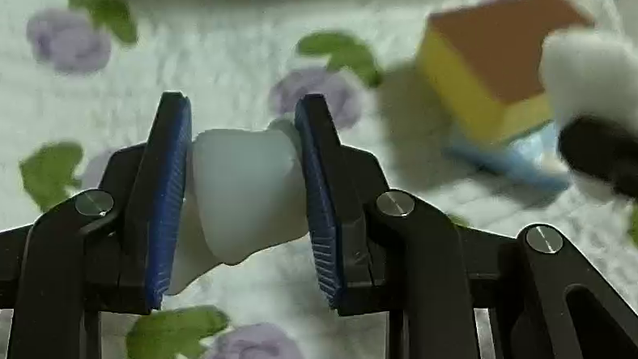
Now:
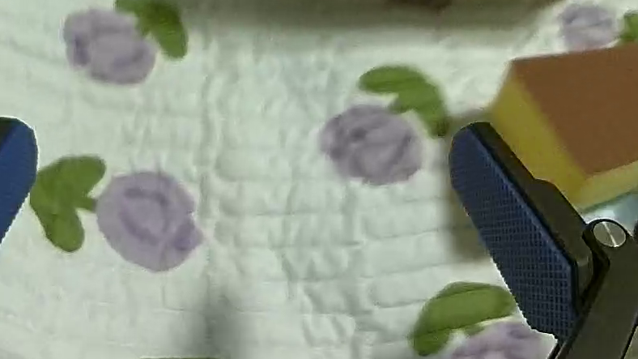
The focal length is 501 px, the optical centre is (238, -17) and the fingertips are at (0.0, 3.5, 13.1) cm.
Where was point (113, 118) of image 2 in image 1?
[82, 105]
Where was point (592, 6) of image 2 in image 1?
out of view
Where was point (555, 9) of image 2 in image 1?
out of view
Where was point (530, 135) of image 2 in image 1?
[451, 78]
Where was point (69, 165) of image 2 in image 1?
[50, 152]
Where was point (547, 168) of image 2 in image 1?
[470, 104]
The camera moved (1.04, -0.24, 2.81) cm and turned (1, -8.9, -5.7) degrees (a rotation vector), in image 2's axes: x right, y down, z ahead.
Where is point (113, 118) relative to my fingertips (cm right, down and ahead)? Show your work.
Match in image 1: (82, 105)
Lens distortion: too large to triangulate
Depth ~ 21.6 cm
Right of the camera ~ -5.7 cm
Down from the camera ~ 6.1 cm
Offset = (right, down, depth) - fingertips = (-5.7, 6.1, 21.6) - (0.0, 3.5, 13.1) = (-5.7, 2.6, 8.5) cm
Would closing now pinch that exact spot? no
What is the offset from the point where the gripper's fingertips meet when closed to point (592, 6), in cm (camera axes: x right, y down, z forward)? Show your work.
Match in image 1: out of view, so can't triangulate
Depth ~ 26.3 cm
Right of the camera ~ 22.7 cm
Down from the camera ~ 1.5 cm
Offset = (right, down, depth) - fingertips = (22.7, 1.5, 26.3) - (0.0, 3.5, 13.1) = (22.7, -2.0, 13.2) cm
Would closing now pinch that exact spot? no
